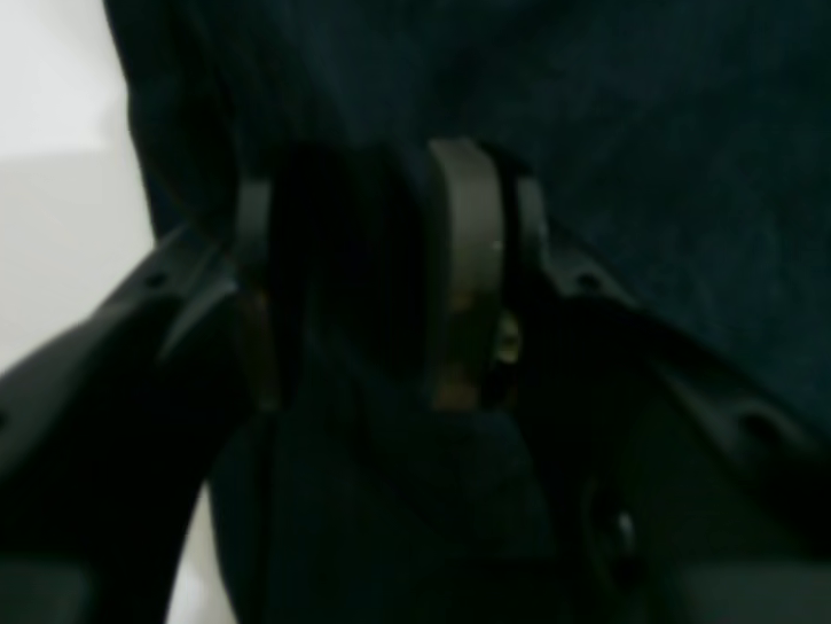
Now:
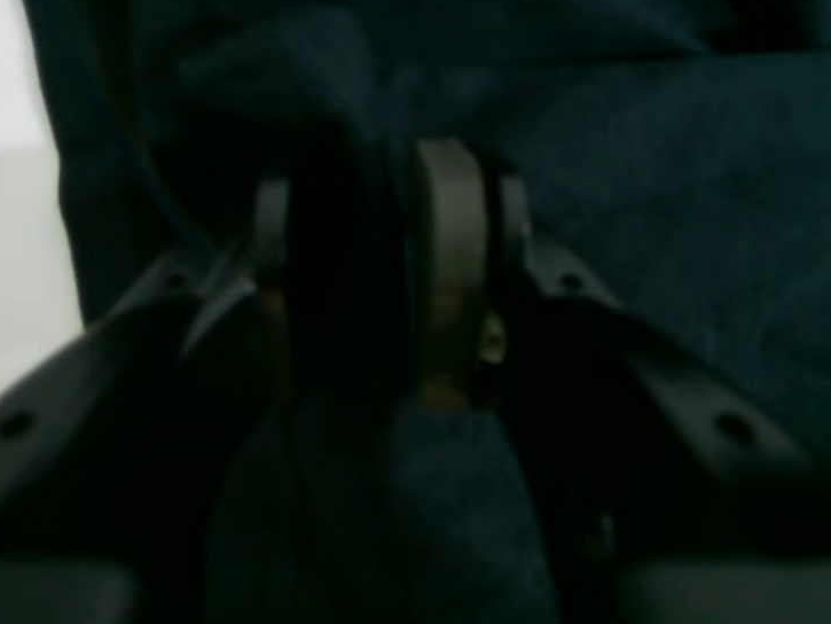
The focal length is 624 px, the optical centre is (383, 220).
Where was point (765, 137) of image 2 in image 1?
[824, 24]
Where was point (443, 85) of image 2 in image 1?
out of view
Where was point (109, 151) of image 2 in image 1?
[159, 71]
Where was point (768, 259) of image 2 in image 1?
out of view
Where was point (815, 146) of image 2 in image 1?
out of view
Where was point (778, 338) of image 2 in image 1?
out of view
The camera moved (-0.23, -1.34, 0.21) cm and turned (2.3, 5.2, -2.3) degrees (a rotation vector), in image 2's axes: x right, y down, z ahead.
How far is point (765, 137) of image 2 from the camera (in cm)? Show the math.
In image 1: (824, 24)
Lens distortion: small
With the camera's turn undone = (824, 24) rotated by (-2.3, -5.2, 2.3) degrees = (746, 77)
Parallax in y = 77 − 137 = -60 px
Pixels from centre = 77 − 220 = -143 px
Depth = (focal length × move down − pixels from centre × move ahead) / parallax = (624 × (-1.34) − (-143) × 0.21) / (-60) = (-836.16 − (-30.03)) / (-60) = -806.13 / (-60) = 13.4 cm
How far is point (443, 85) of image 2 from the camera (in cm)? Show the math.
In image 1: out of view, so can't triangulate
Depth ≈ 12.4 cm
